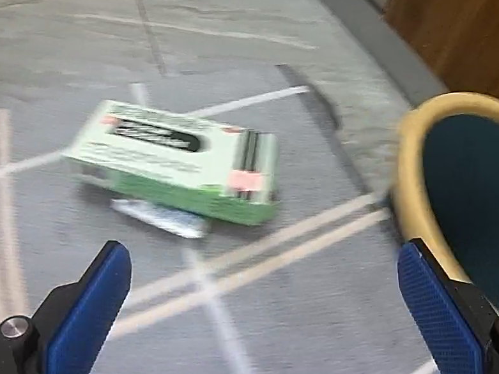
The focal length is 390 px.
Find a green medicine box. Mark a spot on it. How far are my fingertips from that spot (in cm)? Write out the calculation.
Where the fingertips would meet: at (264, 249), depth ≈ 13.1 cm
Green medicine box: at (182, 161), depth ≈ 24.2 cm
Forward = object depth − fingertip depth = 24.2 − 13.1 = 11.1 cm
Right of the fingertips ≈ -5.1 cm
Down from the fingertips ≈ -2.6 cm
Distance = √(forward² + right² + down²) = √(11.1² + (-5.1)² + (-2.6)²) = 12.5 cm
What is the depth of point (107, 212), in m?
0.239
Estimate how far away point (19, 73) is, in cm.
59.3
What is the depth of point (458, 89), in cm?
61.8
